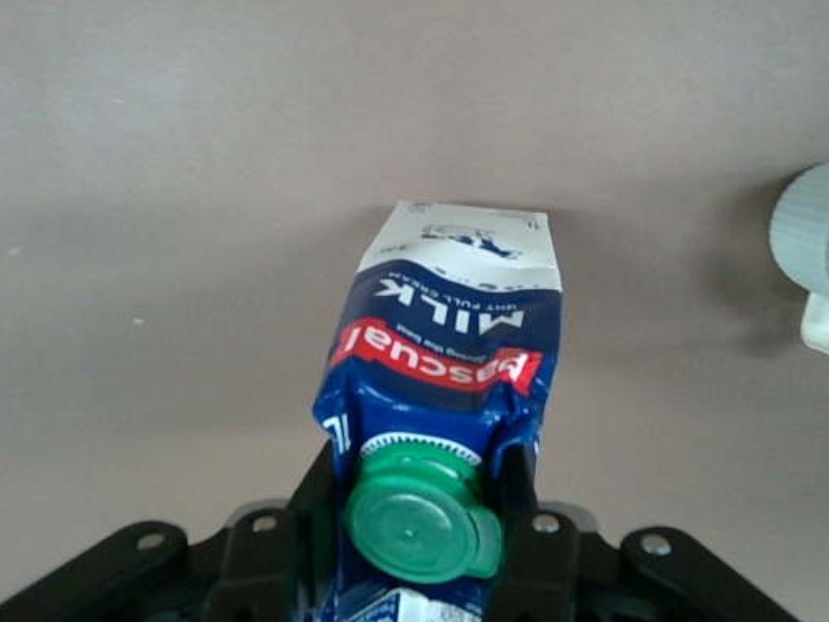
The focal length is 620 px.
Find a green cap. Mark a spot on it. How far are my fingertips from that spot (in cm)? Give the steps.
Where the fingertips would meet: pixel (422, 498), depth ≈ 16.4 cm
Green cap: pixel (418, 522), depth ≈ 13.5 cm
Forward = object depth - fingertip depth = 13.5 - 16.4 = -2.9 cm
Right of the fingertips ≈ 0.1 cm
Down from the fingertips ≈ -0.6 cm
Straight-line distance = sqrt(forward^2 + right^2 + down^2) = sqrt((-2.9)^2 + 0.1^2 + (-0.6)^2) = 3.0 cm
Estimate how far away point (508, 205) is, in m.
0.36
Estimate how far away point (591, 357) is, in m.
0.38
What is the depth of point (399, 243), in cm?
21.7
